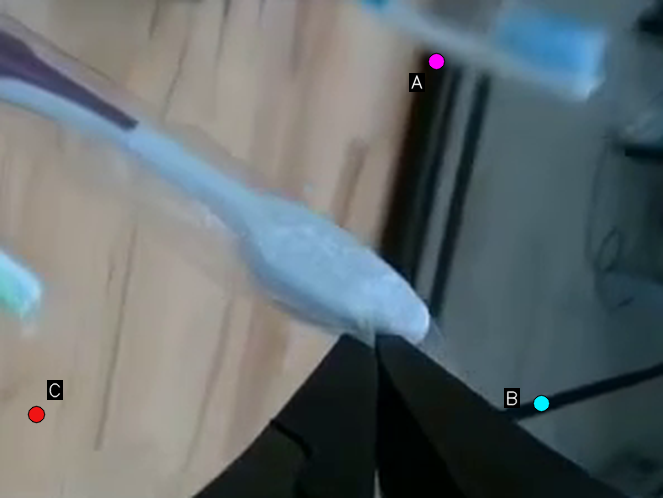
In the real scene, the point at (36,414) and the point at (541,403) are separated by 2.72 m, point to point.
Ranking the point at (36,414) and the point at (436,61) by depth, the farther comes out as the point at (436,61).
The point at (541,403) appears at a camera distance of 2.81 m.
